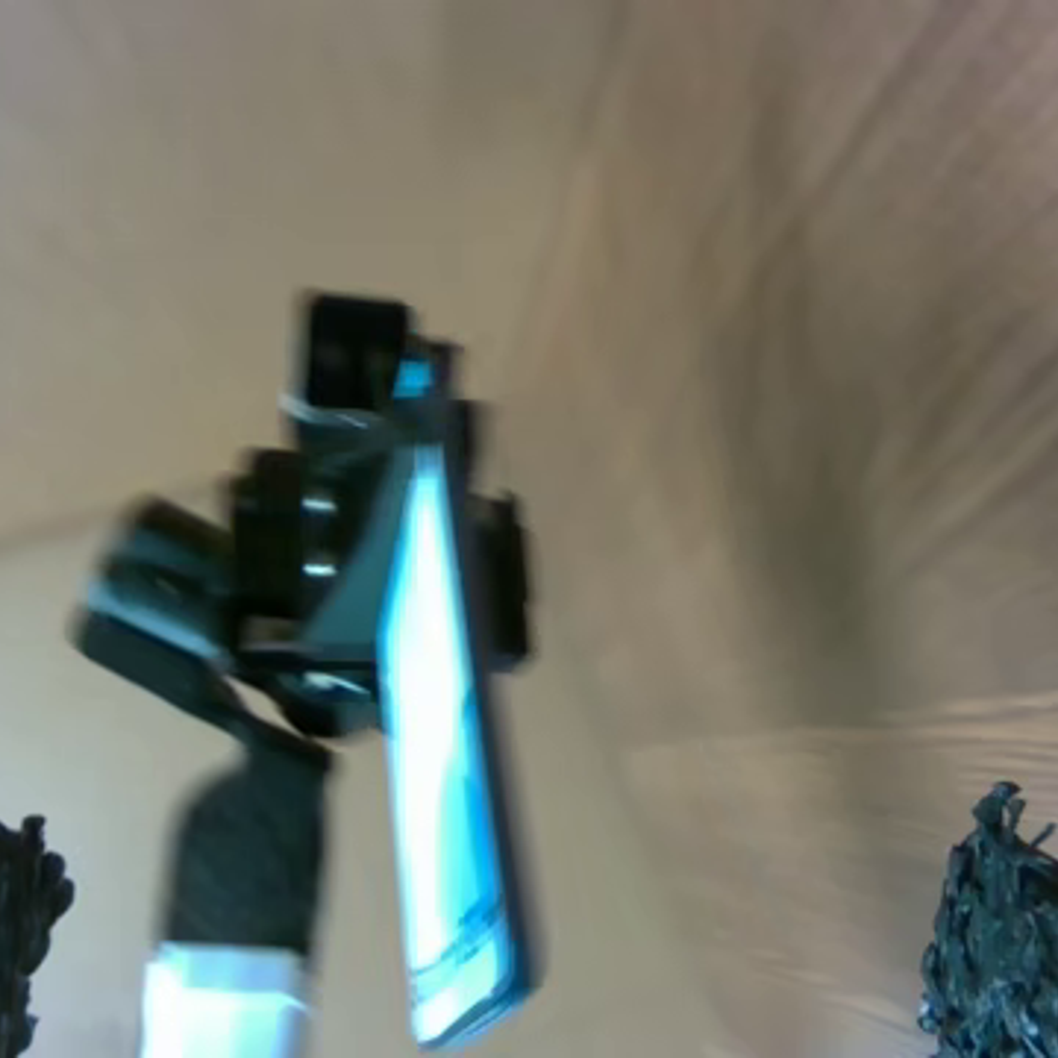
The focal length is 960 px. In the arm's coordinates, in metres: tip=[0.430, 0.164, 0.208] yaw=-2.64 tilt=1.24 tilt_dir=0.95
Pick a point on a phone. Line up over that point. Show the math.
Phone: at (462, 912)
Spot straight below the gripper: right of the image
Error right in the image ≈ -0.035 m
Error up in the image ≈ -0.107 m
Image right, in the arm's axes = (cos(yaw), sin(yaw)) = (cos(-2.64), sin(-2.64)) = (-0.877, -0.481)
Image up, in the arm's axes = (-sin(yaw), cos(yaw)) = (0.481, -0.877)
Move = error right · image right + error up · image up = -0.035 · (-0.877, -0.481) + (-0.107) · (0.481, -0.877) = (-0.021, 0.111) m
New position = tip + move = (0.430, 0.164) + (-0.021, 0.111) = (0.409, 0.275) m
Length of the move = √((-0.021)² + 0.111²) = 0.113 m
Lined up before the move (within 0.02 m)? 0.113 ≥ 0.02, so no
